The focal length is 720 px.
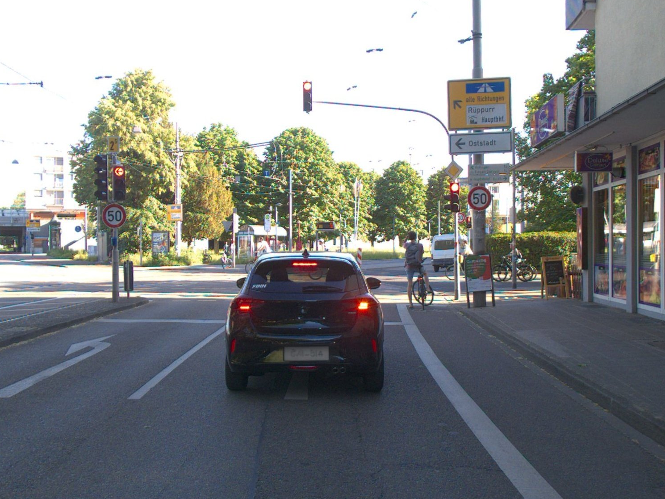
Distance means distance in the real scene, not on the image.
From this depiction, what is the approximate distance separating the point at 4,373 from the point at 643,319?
1041cm

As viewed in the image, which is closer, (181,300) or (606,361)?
(606,361)

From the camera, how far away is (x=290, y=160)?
2908 inches

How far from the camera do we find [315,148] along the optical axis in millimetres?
75281

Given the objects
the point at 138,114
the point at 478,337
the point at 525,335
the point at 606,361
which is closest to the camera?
the point at 606,361

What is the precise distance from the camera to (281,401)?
719cm

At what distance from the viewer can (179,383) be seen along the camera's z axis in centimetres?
798

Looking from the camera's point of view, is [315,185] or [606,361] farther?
[315,185]

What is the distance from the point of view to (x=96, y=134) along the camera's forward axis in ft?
196

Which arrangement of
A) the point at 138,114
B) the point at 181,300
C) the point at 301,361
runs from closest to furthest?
the point at 301,361 → the point at 181,300 → the point at 138,114

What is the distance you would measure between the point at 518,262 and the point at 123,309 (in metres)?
19.5

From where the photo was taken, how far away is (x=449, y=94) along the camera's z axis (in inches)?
706

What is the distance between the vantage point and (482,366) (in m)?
9.29

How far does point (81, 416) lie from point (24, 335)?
539 cm

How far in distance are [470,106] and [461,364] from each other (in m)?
9.79

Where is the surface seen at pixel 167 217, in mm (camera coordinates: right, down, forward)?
(-12790, -2387, 55843)

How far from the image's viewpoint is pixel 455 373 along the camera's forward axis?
8783 millimetres

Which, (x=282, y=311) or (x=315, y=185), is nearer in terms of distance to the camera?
(x=282, y=311)

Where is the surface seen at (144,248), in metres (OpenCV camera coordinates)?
(-16.26, -0.07, 62.15)

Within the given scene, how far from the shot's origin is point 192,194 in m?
63.1

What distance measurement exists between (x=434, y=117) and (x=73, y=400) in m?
12.8

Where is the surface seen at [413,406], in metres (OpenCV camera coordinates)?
(0.80, 1.47, 7.08)

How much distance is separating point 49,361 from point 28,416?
327cm
